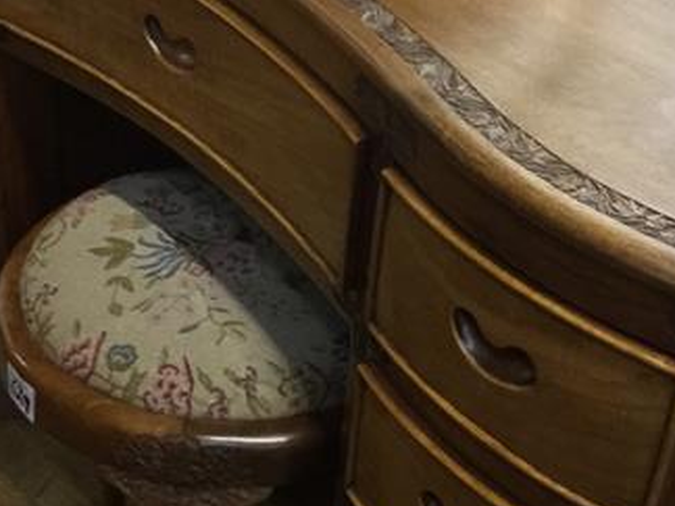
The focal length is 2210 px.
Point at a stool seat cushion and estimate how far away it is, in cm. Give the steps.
Position in the image: (182, 302)
Edges: (36, 240), (344, 377)
Size in the image = √((344 − 36)² + (377 − 240)²) = 337 px
Real size ≈ 33.5 cm
Depth = focal length × real size ÷ size in the image = 2210 × 33.5 ÷ 337 = 219.7 cm
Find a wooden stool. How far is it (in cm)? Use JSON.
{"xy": [169, 394], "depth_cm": 211.8}
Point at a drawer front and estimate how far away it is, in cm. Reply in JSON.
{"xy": [169, 59], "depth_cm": 213.5}
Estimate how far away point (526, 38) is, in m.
1.858
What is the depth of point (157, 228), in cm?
228.1
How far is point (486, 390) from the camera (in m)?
1.816
